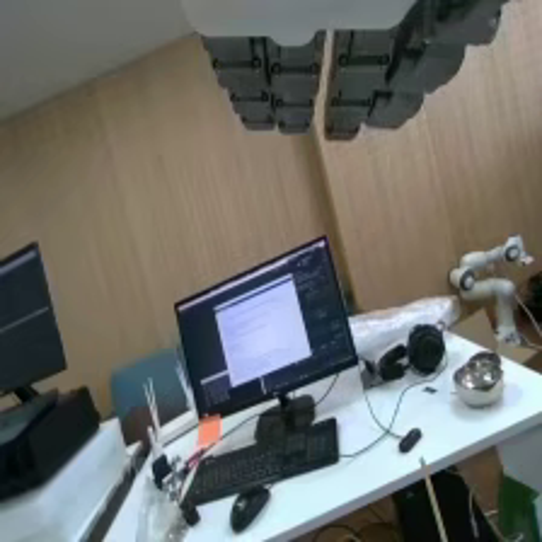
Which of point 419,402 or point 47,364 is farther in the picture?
point 47,364

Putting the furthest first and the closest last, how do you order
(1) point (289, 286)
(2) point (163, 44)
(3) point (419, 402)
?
1. (2) point (163, 44)
2. (1) point (289, 286)
3. (3) point (419, 402)

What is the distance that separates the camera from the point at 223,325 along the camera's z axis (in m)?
1.092

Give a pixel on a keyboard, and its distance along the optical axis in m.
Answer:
(267, 463), 0.897 m

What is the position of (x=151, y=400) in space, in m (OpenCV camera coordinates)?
(-0.504, 0.403, 1.350)

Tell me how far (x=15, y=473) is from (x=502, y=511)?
1.686m

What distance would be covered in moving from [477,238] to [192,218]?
2.320 meters

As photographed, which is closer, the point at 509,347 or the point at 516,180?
the point at 509,347

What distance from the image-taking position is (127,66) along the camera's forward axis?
8.664 feet

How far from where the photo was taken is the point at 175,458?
3.704 ft

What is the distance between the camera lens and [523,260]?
245.0 centimetres

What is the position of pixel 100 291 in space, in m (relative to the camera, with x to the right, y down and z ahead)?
(-1.407, 0.134, 2.667)

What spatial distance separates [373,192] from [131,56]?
206.4cm

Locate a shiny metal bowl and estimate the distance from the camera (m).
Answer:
(480, 378), 0.803 m

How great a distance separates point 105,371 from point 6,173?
1.432 metres

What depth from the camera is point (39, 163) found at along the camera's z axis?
263.4 centimetres

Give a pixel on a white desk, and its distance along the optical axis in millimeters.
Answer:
[352,477], 750 millimeters

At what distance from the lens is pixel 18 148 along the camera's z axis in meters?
2.629

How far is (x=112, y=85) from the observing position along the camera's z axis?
8.662 ft

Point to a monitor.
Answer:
(260, 327)

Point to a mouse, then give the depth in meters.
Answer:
(250, 509), 0.756 meters

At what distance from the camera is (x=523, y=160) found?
2.687m
